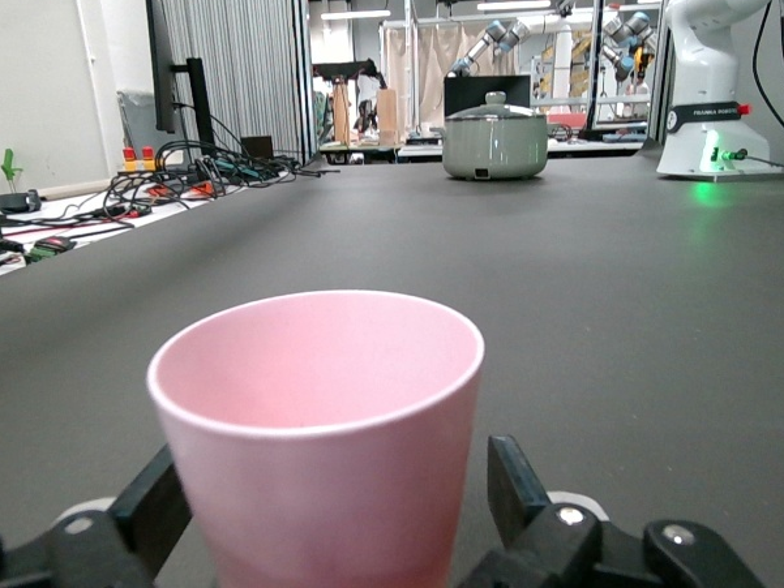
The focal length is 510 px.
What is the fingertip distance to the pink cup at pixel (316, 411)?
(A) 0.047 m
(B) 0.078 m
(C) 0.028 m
C
